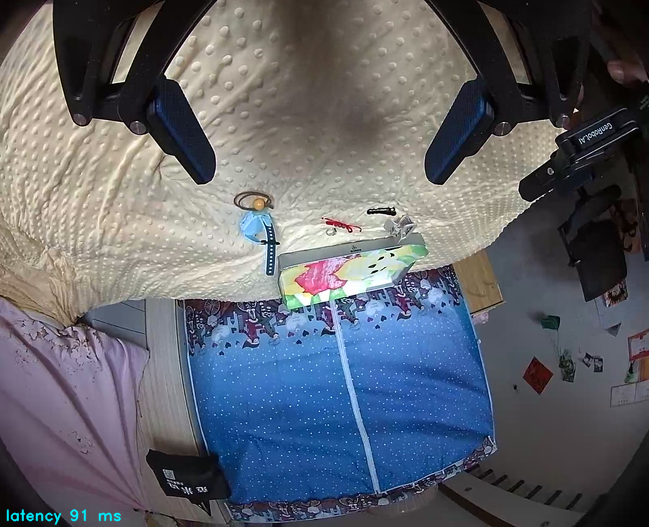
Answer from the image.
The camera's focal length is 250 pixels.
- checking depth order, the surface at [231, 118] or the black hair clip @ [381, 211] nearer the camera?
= surface at [231, 118]
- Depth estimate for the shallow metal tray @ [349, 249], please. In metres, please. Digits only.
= 0.532
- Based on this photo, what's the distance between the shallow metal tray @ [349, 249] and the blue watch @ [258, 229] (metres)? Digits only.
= 0.208
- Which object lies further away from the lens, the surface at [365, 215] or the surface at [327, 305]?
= surface at [327, 305]
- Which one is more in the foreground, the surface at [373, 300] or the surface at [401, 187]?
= surface at [401, 187]
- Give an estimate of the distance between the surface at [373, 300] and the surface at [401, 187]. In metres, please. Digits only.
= 0.888
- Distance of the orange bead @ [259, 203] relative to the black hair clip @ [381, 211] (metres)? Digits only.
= 0.222
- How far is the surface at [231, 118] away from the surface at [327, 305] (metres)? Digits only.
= 1.020
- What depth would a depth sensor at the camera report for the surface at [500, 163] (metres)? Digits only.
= 0.352
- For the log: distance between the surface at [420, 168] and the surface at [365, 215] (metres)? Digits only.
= 0.141
